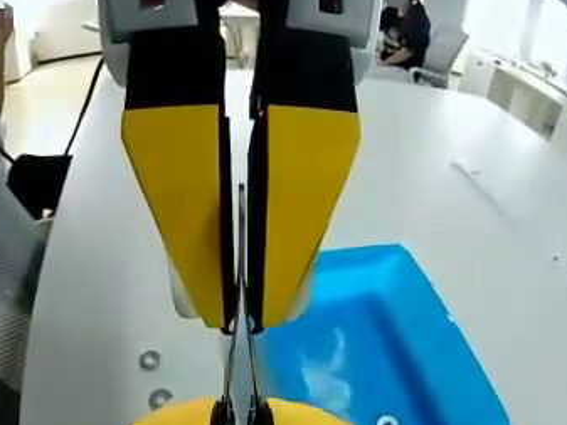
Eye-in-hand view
Can you tell how far point x=76, y=104 is from the camera? -> Close to 2401 millimeters.
Need depth of the container seen at x=411, y=351 from the camera. -> That's 240 millimeters.
How far from the camera would you say point x=169, y=5 is? -> Estimated at 74 millimeters.
Estimate depth: point x=61, y=93. -> It's about 2623 millimeters away.
Depth reading at point x=125, y=353? -> Looks like 214 millimeters.
